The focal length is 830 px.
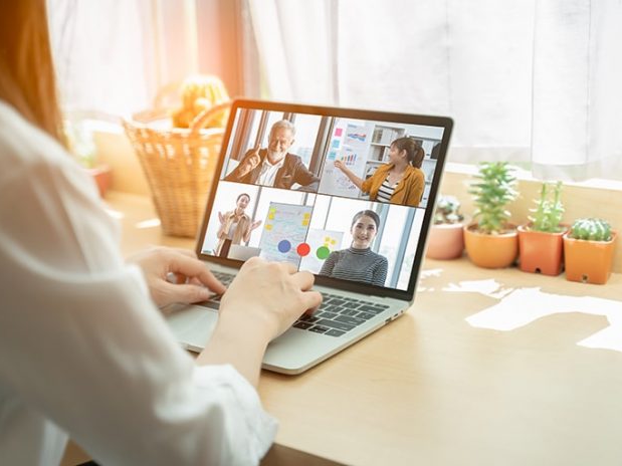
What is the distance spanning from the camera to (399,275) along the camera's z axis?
119 centimetres

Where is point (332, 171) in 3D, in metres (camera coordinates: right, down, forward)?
(0.03, -0.09, 1.26)

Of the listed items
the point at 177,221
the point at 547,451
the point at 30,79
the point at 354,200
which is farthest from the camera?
the point at 177,221

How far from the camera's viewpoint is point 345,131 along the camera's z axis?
127cm

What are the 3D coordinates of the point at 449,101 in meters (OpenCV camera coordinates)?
(0.23, -0.22, 1.38)

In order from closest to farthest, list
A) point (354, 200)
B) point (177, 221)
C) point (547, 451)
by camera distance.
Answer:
point (547, 451) < point (354, 200) < point (177, 221)

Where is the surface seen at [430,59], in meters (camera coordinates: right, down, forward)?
(0.20, -0.29, 1.38)

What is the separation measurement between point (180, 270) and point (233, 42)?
67 centimetres

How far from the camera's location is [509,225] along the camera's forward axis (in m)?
1.42

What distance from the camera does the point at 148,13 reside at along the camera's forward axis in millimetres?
1782

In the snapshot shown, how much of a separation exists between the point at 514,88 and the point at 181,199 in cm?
61

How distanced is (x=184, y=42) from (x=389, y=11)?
0.56m

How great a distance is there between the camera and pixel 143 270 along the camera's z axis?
3.68 feet

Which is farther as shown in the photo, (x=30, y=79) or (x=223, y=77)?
(x=223, y=77)

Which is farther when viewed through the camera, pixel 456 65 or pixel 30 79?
pixel 456 65

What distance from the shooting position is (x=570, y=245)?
1302 mm

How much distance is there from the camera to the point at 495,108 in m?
1.35

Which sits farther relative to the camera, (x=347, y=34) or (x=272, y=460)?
(x=347, y=34)

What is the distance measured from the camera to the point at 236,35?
166 centimetres

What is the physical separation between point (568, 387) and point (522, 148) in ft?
1.66

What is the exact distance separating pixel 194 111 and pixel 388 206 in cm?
50

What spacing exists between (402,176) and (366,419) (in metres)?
0.45

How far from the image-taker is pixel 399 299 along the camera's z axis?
3.87 feet
